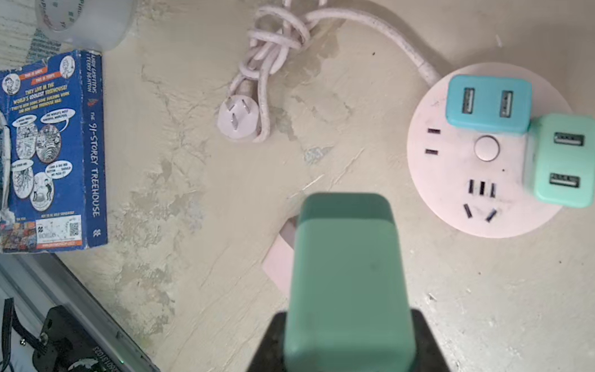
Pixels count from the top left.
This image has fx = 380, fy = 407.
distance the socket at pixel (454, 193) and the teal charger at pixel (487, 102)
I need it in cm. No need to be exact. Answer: ~7 cm
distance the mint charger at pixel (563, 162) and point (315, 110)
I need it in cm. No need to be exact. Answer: ~19 cm
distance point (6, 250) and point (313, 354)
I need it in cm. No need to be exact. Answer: ~49 cm
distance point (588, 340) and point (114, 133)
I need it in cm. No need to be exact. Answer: ~45 cm
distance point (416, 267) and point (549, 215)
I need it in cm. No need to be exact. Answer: ~10 cm
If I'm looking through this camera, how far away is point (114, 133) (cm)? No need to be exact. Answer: ~43 cm
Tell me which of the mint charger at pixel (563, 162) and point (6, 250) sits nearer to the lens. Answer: The mint charger at pixel (563, 162)
